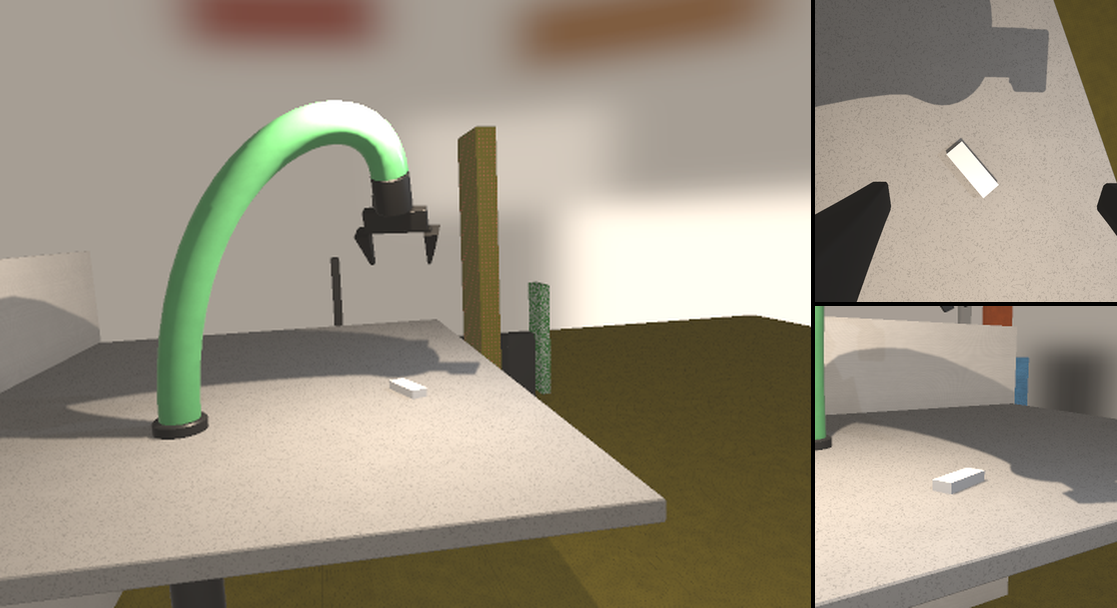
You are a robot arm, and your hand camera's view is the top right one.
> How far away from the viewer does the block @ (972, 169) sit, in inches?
13.5 inches
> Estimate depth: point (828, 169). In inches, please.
14.0 inches
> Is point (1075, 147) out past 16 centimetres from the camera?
yes
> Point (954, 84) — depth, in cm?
36.7 centimetres
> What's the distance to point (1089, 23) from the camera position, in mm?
1239 millimetres
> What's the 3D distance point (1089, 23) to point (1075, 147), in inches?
49.2 inches
